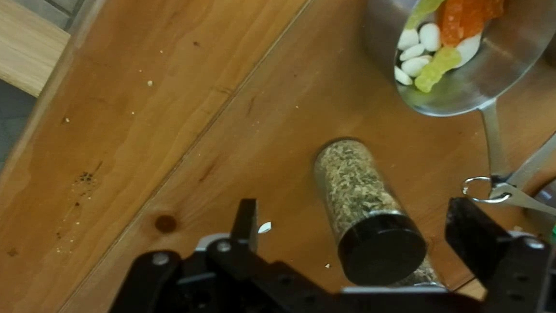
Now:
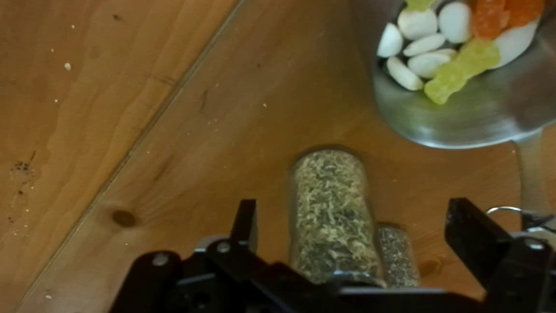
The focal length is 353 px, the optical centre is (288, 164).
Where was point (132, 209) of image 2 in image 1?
[175, 213]
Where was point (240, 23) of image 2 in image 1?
[284, 44]
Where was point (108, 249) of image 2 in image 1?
hidden
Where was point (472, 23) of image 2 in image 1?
[441, 37]
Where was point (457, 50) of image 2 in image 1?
[433, 56]
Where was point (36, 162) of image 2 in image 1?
[100, 172]
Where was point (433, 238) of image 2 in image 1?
[425, 218]
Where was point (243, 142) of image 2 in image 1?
[278, 139]
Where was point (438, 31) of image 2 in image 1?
[420, 43]
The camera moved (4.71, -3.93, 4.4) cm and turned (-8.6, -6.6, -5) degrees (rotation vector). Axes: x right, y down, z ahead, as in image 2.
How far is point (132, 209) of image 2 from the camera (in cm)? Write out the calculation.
Match in image 1: (175, 213)
Lens distortion: small
With the camera's turn undone = (175, 213) rotated by (8.6, 6.6, 5) degrees = (218, 151)
Disparity in x = 218 - 132 = 86 px
Pixels from centre = 218 - 288 = -70 px
Depth = (focal length * move right - pixels from centre * move ahead) / disparity = (353 * 4.71 - (-70) * 4.4) / 86 = (1662.63 - (-308)) / 86 = 1970.63 / 86 = 22.9 cm
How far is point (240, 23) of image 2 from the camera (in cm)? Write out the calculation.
Match in image 1: (284, 44)
Lens distortion: small
With the camera's turn undone = (284, 44) rotated by (8.6, 6.6, 5) degrees = (340, -18)
Disparity in x = 340 - 240 = 100 px
Pixels from centre = 340 - 288 = 52 px
Depth = (focal length * move right - pixels from centre * move ahead) / disparity = (353 * 4.71 - 52 * 4.4) / 100 = (1662.63 - 228.8) / 100 = 1433.83 / 100 = 14.3 cm
